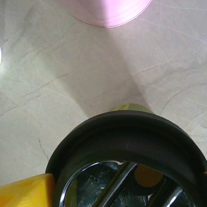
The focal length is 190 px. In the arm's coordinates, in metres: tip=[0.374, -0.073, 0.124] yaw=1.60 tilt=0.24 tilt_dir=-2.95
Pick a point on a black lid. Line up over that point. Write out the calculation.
Black lid: at (127, 136)
Where the gripper would land: (127, 183)
Error right in the picture ≈ 0.001 m
Error up in the picture ≈ 0.028 m
Picture right, in the arm's axes = (cos(yaw), sin(yaw)) = (cos(1.60), sin(1.60)) = (-0.029, 1.000)
Picture up, in the arm's axes = (-sin(yaw), cos(yaw)) = (-1.000, -0.029)
Move = error right × picture right + error up × picture up = 0.001 × (-0.029, 1.000) + 0.028 × (-1.000, -0.029) = (-0.028, 0.000) m
Target = tip + move = (0.374, -0.073) + (-0.028, 0.000) = (0.346, -0.073) m
Distance to move = √((-0.028)² + 0.000²) = 0.028 m
Lined up to begin with (within 0.02 m)? 0.028 ≥ 0.02, so no
